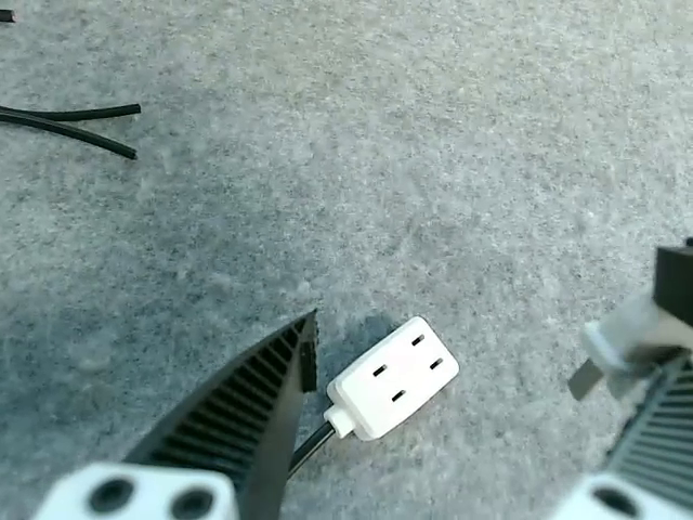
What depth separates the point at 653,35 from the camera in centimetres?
31.1

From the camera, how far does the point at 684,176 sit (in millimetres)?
239

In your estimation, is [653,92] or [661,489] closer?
[661,489]

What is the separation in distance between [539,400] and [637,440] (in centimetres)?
12.4

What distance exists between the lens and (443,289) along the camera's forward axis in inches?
9.72

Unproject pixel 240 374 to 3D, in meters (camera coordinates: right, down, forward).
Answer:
(-0.023, 0.025, 0.107)

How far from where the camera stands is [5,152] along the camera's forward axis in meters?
0.311

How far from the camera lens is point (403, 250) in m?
0.271

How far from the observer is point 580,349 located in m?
0.207

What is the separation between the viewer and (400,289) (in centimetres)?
25.6

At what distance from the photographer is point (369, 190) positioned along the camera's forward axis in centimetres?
30.6

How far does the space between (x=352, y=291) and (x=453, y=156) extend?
0.109 meters

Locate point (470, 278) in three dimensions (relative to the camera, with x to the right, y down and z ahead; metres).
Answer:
(0.062, 0.010, 0.245)

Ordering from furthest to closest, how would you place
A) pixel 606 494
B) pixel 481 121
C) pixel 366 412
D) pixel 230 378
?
pixel 481 121
pixel 366 412
pixel 230 378
pixel 606 494

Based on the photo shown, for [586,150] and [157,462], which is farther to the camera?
[586,150]

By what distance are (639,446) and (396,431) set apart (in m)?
0.142

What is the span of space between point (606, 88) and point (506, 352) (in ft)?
0.608
